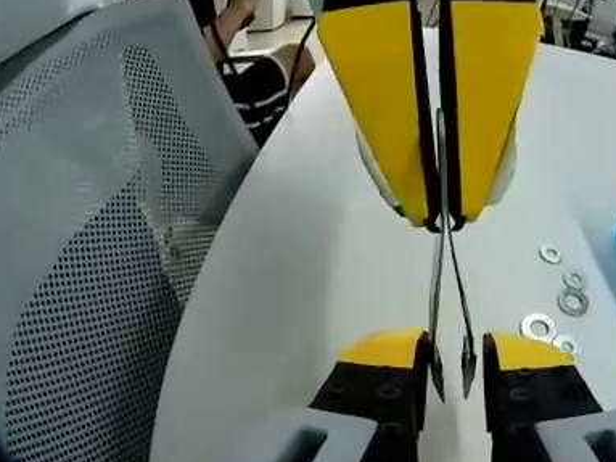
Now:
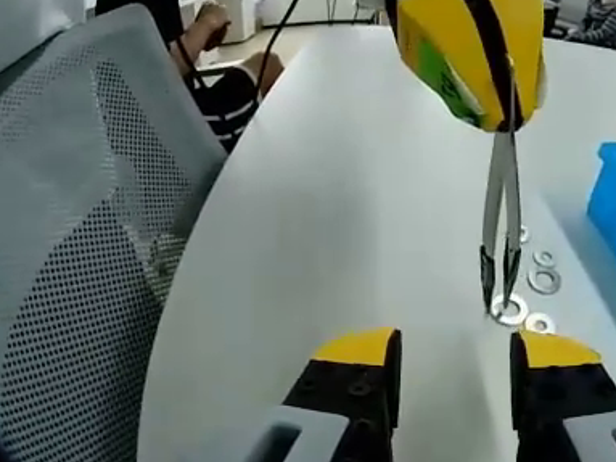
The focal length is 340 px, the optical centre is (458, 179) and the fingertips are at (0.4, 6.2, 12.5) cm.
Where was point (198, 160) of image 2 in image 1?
[227, 148]
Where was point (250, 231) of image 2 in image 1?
[280, 231]
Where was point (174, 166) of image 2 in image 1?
[203, 156]
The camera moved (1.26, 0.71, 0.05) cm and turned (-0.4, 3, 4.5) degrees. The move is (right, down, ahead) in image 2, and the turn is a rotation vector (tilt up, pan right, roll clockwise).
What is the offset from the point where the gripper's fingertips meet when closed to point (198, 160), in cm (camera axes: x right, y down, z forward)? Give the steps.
Same point in image 1: (227, 148)
Lens distortion: too large to triangulate
Depth by eye ≈ 21.6 cm
Right of the camera ≈ -20.9 cm
Down from the camera ≈ -1.6 cm
From the fingertips = (right, down, depth) - fingertips = (-20.9, -1.6, 21.6) - (0.4, 6.2, 12.5) = (-21.3, -7.8, 9.1) cm
If I closed now, would that point be between the fingertips? no
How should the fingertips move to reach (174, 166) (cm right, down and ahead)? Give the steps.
Same point in image 1: (203, 156)
Lens distortion: too large to triangulate
Depth by eye ≈ 19.4 cm
Right of the camera ≈ -21.8 cm
Down from the camera ≈ -1.0 cm
From the fingertips = (right, down, depth) - fingertips = (-21.8, -1.0, 19.4) - (0.4, 6.2, 12.5) = (-22.2, -7.2, 6.9) cm
If I closed now, would that point be between the fingertips? no
